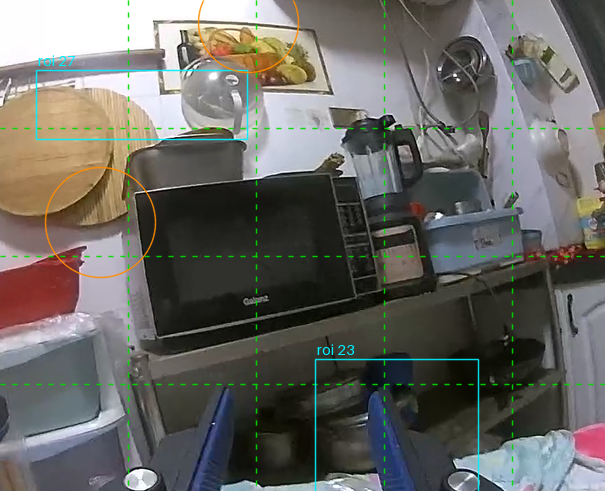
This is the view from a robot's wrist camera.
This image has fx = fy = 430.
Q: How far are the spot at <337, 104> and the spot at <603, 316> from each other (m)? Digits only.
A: 1.107
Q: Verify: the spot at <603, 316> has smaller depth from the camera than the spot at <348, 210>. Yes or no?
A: No.
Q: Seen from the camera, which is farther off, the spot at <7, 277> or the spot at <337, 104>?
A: spot at <337, 104>
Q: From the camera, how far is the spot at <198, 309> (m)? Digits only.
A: 0.711
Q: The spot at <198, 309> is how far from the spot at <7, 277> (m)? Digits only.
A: 0.350
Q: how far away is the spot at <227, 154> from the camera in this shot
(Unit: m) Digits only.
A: 0.814
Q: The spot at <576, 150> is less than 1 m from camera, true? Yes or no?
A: No.
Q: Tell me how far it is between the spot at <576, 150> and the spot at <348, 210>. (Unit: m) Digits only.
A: 1.322
